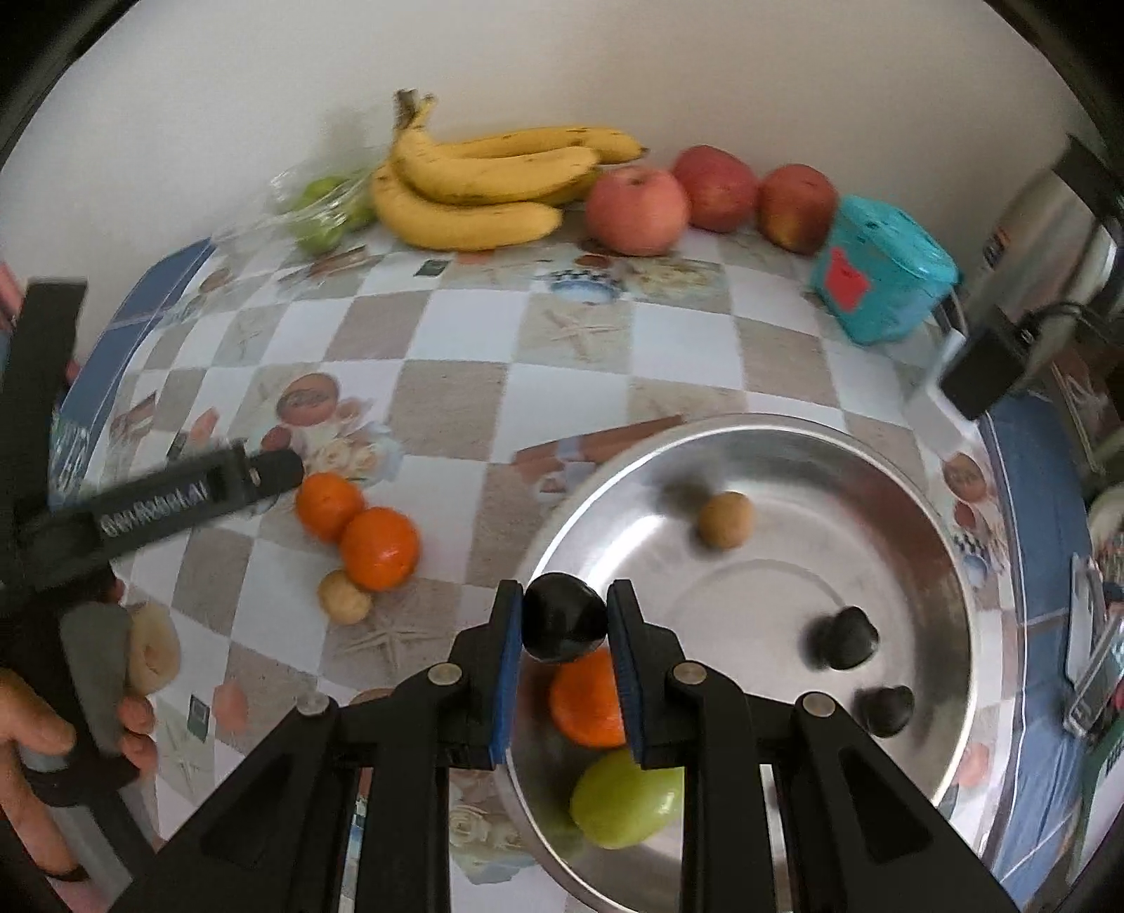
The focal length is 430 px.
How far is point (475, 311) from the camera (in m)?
0.251
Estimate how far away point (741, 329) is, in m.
0.240
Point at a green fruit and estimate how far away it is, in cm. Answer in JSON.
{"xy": [618, 803], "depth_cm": 11.7}
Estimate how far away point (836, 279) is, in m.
0.229
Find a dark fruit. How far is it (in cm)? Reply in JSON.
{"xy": [563, 613], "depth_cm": 11.4}
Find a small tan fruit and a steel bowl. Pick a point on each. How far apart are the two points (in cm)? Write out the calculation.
Small tan fruit: at (728, 515), depth: about 17.3 cm
Steel bowl: at (844, 531), depth: about 18.2 cm
Gap across the image: about 7.3 cm
Depth gap = 18.2 - 17.3 = 0.9 cm
Distance = sqrt(gap across the image^2 + depth gap^2) = sqrt(7.3^2 + 0.9^2) = 7.4 cm
